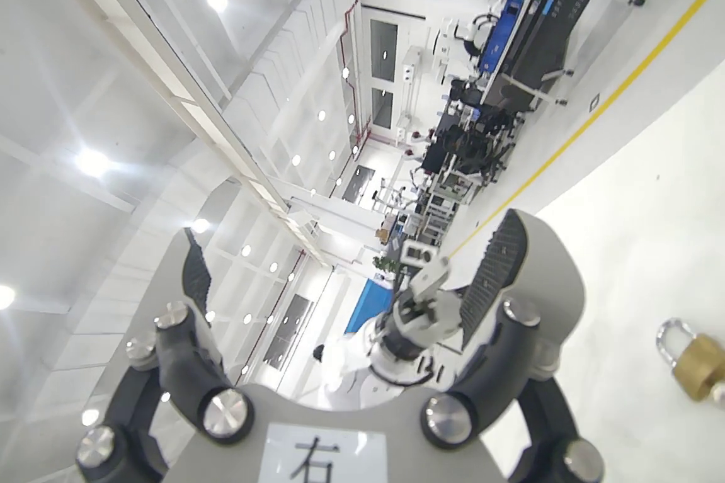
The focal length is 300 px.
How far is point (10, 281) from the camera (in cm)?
246.7
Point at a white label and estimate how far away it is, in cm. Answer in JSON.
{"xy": [309, 465], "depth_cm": 5.0}
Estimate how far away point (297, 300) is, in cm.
633.9
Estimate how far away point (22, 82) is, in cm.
222.2
